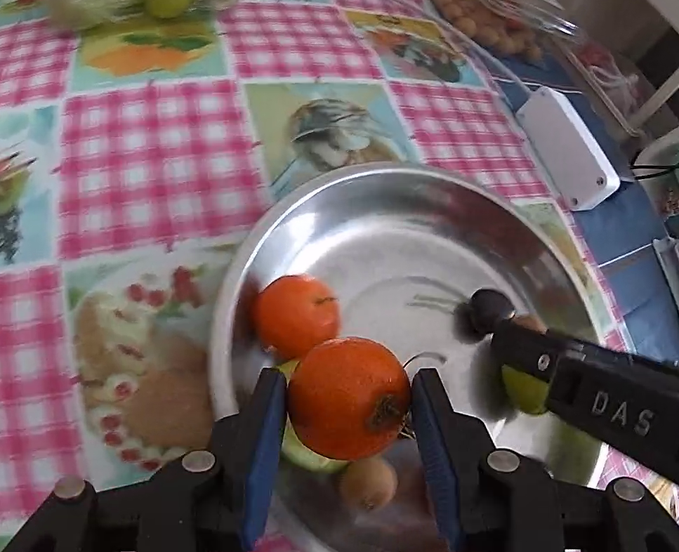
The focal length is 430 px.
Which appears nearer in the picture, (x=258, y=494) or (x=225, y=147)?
(x=258, y=494)

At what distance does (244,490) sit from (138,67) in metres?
0.293

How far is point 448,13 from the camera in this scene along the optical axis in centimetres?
42.5

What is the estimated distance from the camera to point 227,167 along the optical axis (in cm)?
24.9

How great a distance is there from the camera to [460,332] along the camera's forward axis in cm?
25.0

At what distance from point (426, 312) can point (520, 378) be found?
0.067 metres

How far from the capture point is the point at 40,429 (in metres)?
0.156

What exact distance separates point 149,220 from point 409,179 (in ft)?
0.497

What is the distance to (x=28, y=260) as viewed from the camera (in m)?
0.186

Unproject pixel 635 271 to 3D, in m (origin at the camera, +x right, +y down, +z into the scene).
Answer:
(0.284, -0.004, 0.344)

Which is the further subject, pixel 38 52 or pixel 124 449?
pixel 38 52

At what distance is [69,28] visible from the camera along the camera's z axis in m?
0.250

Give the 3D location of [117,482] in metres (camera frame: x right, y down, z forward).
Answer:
(-0.100, 0.093, 0.159)

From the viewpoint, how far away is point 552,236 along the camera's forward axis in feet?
1.037

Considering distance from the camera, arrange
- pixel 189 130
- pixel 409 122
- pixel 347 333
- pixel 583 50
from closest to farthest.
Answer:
pixel 347 333
pixel 189 130
pixel 409 122
pixel 583 50

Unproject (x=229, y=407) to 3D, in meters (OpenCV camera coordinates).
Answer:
(-0.043, 0.052, 0.161)

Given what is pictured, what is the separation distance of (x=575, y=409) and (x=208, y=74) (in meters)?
0.296

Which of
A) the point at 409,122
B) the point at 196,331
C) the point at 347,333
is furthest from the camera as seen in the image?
the point at 409,122

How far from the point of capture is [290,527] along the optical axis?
147mm

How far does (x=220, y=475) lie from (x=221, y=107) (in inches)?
9.79

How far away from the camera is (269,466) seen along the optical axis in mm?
91

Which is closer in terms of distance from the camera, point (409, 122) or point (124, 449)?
point (124, 449)

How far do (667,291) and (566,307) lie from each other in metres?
0.214
